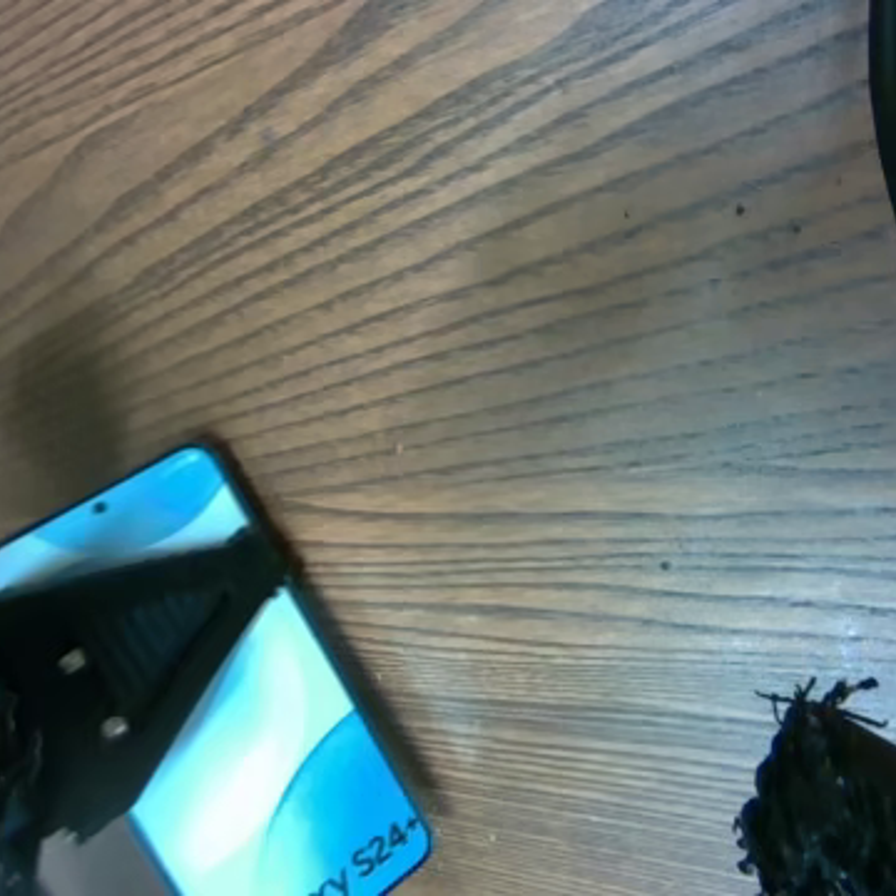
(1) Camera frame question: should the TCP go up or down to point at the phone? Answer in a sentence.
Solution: Head down to aim at the phone.
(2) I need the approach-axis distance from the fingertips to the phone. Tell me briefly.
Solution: 10.1 centimetres ahead.
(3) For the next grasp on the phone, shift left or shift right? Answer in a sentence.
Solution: I'd say left.
